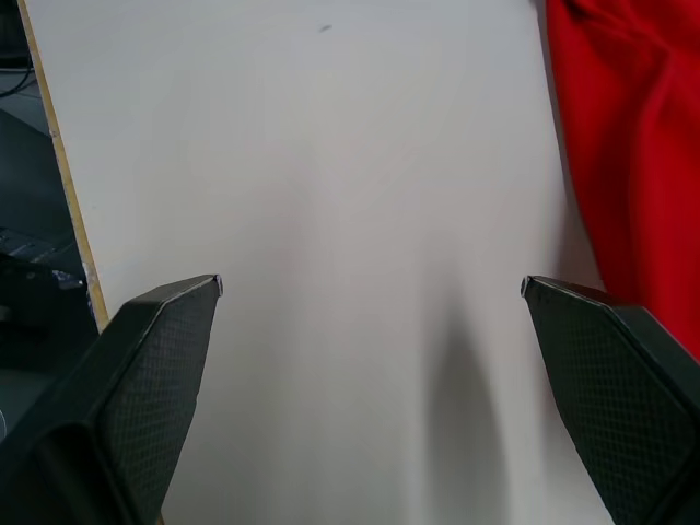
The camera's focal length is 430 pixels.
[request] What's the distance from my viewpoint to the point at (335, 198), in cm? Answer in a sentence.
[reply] Seen from the camera, the point at (335, 198) lies at a depth of 14.6 centimetres.
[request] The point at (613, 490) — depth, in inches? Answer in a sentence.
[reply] In camera coordinates, the point at (613, 490) has a depth of 2.6 inches.
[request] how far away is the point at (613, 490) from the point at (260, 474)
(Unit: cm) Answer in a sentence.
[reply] A straight line from the point at (260, 474) to the point at (613, 490) would be 7.2 centimetres long.
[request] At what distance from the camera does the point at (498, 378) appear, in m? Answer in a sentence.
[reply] The point at (498, 378) sits 0.116 metres from the camera.
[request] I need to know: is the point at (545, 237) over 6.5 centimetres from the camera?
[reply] Yes
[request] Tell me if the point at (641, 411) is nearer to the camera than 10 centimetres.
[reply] Yes
